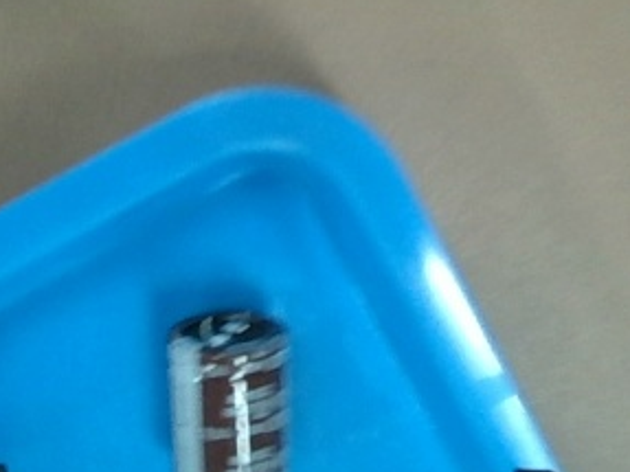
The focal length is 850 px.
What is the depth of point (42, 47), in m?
0.208
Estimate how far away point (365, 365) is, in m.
0.228
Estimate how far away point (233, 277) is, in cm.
22.0
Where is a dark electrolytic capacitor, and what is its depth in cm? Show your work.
Location: (227, 354)
Endpoints: (174, 417), (286, 417)
Apparent span = 286 - 174 = 112 px
True span ≈ 2.7 cm
Depth = focal length × true span / apparent span = 850 × 2.7 / 112 = 20.5 cm
